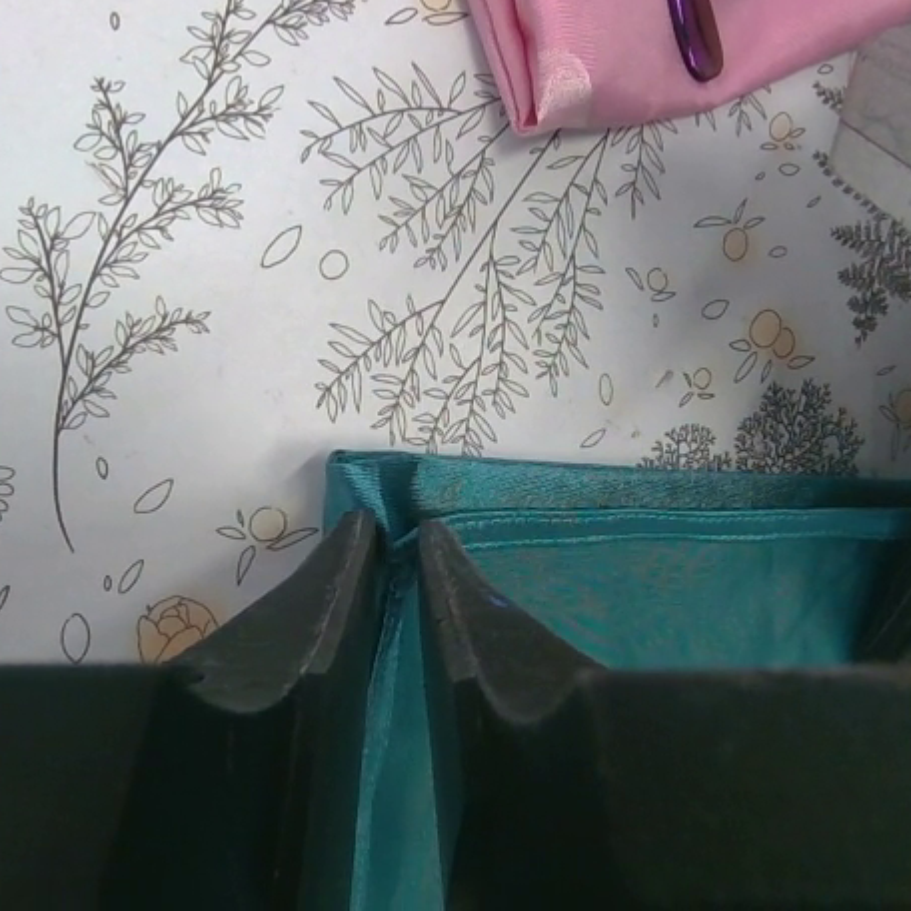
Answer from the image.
(1) If someone blew on the purple utensil seen at 694,16 from the side facing the middle of the photo, which way would it drift in the image, right or left?
Solution: right
(2) If the image were mirrored left to right before planning, on which side, right or left, would the purple utensil seen at 694,16 appear?
Solution: left
